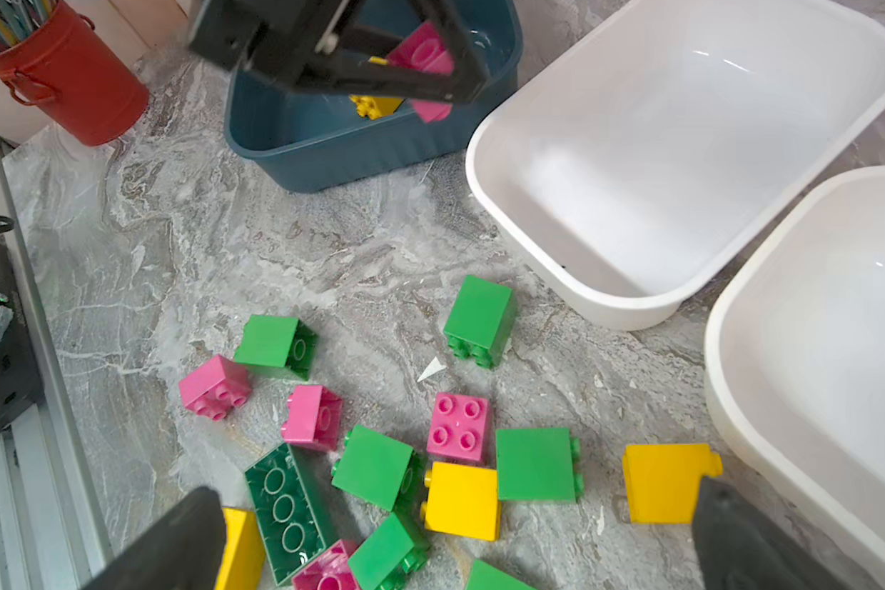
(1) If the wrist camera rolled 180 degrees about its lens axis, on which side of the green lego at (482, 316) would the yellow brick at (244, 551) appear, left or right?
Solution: Right.
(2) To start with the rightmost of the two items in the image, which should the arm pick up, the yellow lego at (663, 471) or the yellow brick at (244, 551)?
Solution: The yellow lego.
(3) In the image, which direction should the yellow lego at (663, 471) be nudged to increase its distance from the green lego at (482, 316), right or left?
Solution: Right.
